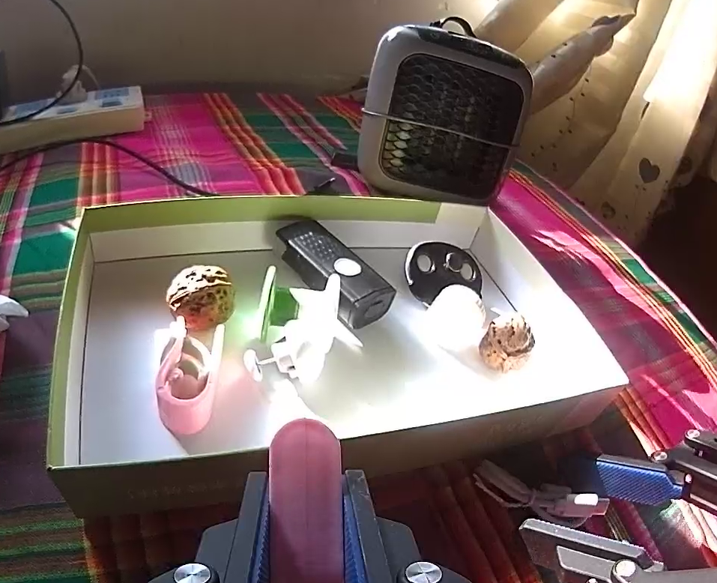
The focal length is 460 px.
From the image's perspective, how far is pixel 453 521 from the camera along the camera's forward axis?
159mm

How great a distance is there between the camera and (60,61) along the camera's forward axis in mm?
418

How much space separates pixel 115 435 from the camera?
0.483 ft

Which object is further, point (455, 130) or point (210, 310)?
point (455, 130)

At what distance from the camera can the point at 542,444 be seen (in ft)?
0.650

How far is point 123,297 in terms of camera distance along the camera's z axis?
202 millimetres

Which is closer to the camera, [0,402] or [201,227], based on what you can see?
[0,402]

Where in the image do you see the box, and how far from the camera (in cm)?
(65, 338), 14.1 cm

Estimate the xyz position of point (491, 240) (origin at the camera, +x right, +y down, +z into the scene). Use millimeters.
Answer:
(85, -34, 289)

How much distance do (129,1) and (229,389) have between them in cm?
50.3

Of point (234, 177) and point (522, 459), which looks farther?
point (234, 177)

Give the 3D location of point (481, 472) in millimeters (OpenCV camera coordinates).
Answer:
(53, 73, 178)

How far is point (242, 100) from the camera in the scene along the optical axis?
0.479 m

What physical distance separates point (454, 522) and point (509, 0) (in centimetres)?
62.4

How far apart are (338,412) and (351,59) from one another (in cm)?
55.4

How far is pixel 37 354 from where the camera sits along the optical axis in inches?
6.59

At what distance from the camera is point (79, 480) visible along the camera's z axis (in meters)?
0.105

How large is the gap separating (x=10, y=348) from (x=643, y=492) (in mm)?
286
